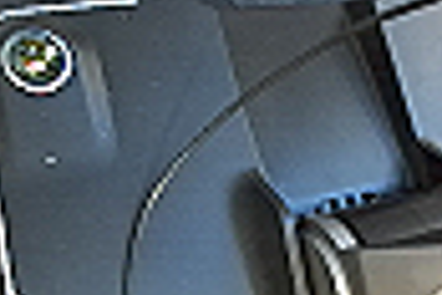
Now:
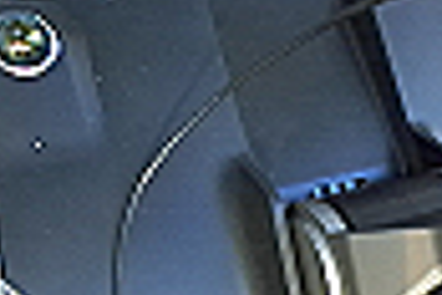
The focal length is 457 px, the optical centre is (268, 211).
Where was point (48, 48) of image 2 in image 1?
moved
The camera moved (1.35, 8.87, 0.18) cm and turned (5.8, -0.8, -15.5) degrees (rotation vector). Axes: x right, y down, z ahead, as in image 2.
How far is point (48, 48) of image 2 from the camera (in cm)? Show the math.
In image 1: it moved, so can't triangulate
Estimated depth: about 38.5 cm
